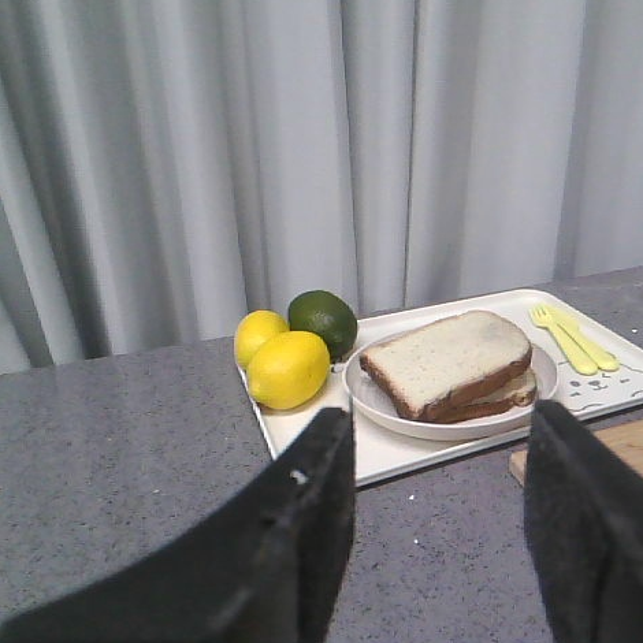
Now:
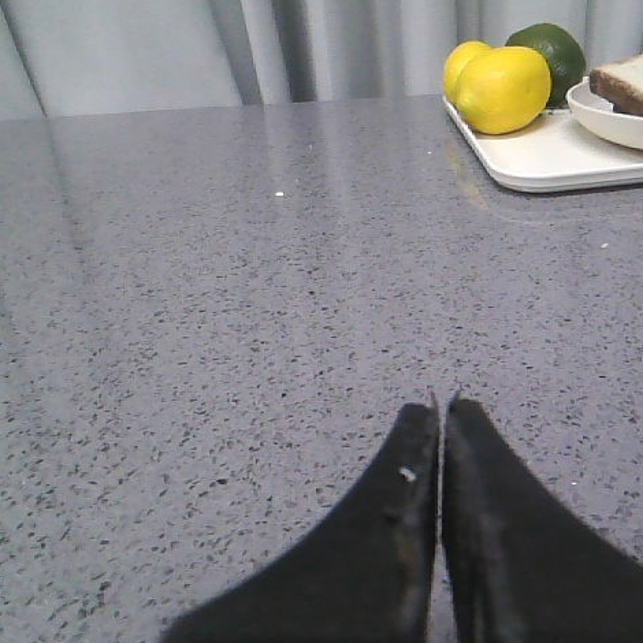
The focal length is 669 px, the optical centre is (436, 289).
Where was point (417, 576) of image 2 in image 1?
on the gripper
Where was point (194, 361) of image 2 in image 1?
out of view
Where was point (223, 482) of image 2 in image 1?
out of view
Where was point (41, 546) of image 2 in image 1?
out of view
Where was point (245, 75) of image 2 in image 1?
[33, 336]
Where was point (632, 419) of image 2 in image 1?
out of view
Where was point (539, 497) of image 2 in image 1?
on the gripper
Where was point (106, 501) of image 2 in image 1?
out of view
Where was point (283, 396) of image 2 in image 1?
out of view
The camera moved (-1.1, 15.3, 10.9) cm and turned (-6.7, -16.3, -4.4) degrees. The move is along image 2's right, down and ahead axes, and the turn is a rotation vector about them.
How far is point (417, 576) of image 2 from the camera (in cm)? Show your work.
Same point in image 1: it moves with the camera, so can't triangulate
Depth ~ 7.6 cm
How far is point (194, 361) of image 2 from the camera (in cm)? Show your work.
Same point in image 1: out of view, so can't triangulate
Depth ~ 26.6 cm
